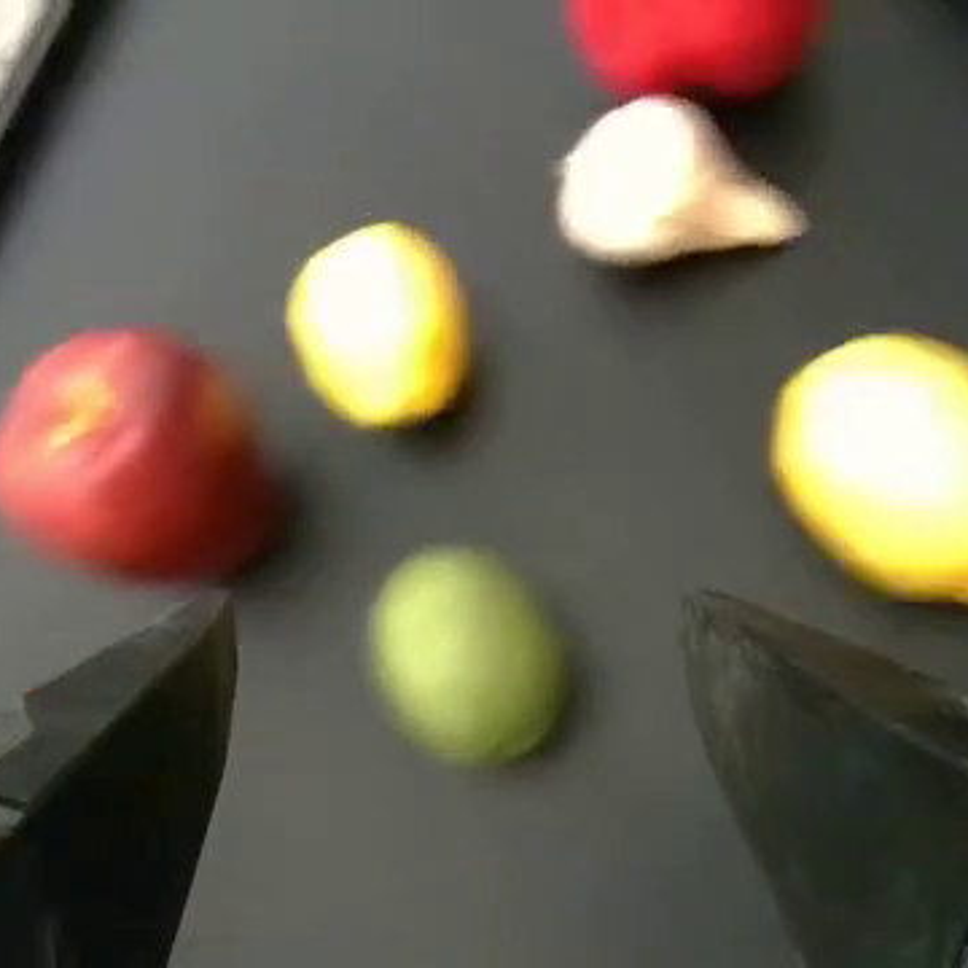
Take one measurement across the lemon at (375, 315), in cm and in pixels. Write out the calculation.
Physical size: about 6.5 cm
Edges: (349, 234), (412, 425)
Size in the image = sqrt((412 - 349)^2 + (425 - 234)^2) = 201 px
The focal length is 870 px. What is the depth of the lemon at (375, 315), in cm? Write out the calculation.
Distance from the camera = focal length * physical size / size in the image = 870 * 6.5 / 201 = 28.1 cm
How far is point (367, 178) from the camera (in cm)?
33.6
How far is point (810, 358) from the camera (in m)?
0.252
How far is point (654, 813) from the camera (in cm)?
23.0
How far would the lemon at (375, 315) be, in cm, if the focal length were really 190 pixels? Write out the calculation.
Distance from the camera = focal length * physical size / size in the image = 190 * 6.5 / 201 = 6.1 cm
